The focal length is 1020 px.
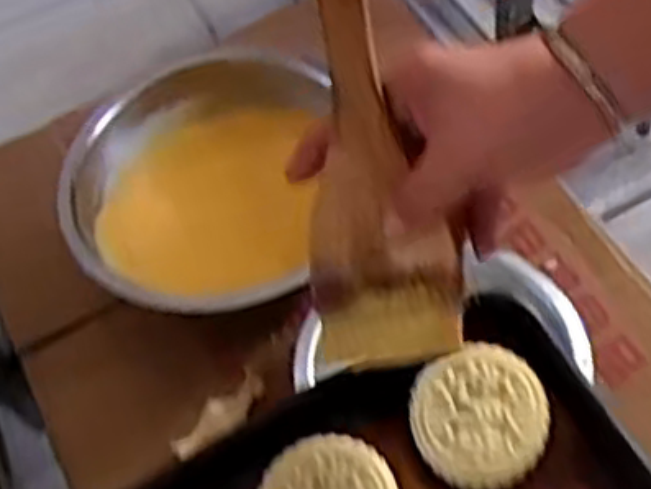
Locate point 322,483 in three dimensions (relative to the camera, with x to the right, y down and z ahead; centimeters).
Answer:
(-0.1, 12.0, 52.9)

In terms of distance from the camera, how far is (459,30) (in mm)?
1089

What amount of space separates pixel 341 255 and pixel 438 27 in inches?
24.75

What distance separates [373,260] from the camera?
50.0 cm

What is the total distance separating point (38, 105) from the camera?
1.677 metres

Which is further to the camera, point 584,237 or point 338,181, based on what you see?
point 584,237

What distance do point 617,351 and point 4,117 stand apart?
1.237 metres

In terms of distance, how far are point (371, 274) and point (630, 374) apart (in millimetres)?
273

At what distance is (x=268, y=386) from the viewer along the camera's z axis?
0.719 m

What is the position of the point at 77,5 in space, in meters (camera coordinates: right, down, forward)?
(-0.414, -0.400, 1.720)

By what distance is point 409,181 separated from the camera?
0.463m

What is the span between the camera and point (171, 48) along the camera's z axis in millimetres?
1695

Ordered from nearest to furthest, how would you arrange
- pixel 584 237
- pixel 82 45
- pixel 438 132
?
pixel 438 132 → pixel 584 237 → pixel 82 45

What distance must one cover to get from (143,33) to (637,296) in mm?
1158

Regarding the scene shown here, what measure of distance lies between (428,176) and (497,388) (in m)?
0.137

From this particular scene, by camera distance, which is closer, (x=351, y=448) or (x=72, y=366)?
(x=351, y=448)

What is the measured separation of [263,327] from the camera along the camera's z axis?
2.576 ft

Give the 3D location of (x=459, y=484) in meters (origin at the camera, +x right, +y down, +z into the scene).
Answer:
(0.069, 0.123, 0.531)

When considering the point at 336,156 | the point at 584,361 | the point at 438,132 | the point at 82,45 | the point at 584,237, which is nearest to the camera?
the point at 438,132

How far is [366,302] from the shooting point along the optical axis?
1.661ft

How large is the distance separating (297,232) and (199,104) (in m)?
0.127

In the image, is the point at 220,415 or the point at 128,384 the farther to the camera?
the point at 128,384

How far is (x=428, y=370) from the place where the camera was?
0.543m
